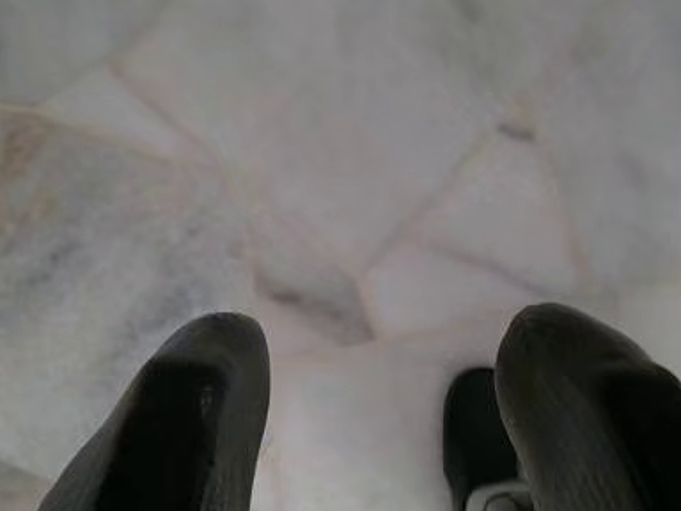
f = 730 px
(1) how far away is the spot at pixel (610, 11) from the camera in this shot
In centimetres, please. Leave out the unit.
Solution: 68.9
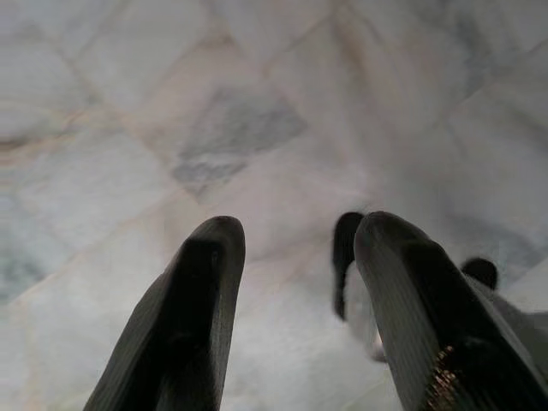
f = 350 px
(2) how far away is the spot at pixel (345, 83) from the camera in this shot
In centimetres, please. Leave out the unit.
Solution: 64.3
